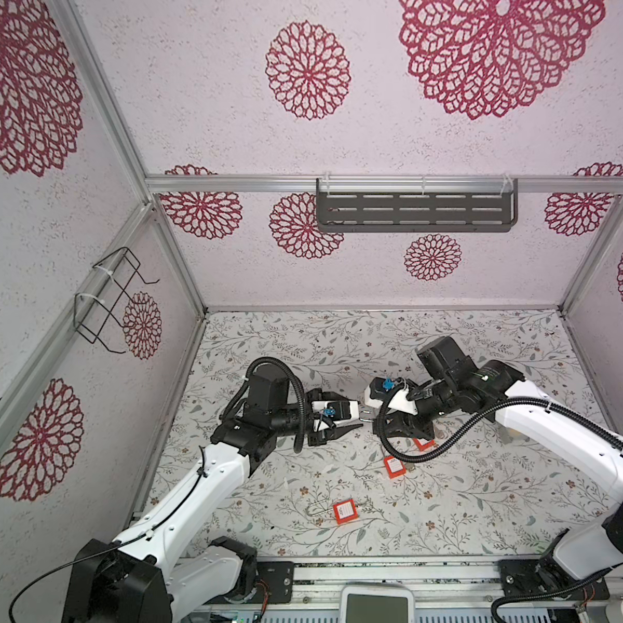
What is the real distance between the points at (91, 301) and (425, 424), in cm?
67.0
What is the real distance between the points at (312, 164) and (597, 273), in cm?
86.1
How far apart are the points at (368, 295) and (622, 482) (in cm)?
91.8
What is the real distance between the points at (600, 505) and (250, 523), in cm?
76.9
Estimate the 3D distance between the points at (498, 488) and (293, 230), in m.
0.836
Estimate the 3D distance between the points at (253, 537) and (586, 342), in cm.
107.8
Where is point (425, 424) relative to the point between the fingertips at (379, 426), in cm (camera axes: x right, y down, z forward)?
7.9, -1.6, -6.4
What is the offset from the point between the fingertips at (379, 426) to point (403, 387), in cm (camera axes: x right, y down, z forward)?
3.6, -8.7, -10.6
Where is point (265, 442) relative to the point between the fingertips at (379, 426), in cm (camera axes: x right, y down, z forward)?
-17.9, -0.9, -15.8
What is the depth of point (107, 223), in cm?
83.4
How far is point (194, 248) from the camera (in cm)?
109.5
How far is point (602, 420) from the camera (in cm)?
99.4
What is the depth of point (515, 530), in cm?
82.6
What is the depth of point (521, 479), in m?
0.895
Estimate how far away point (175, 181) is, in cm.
93.1
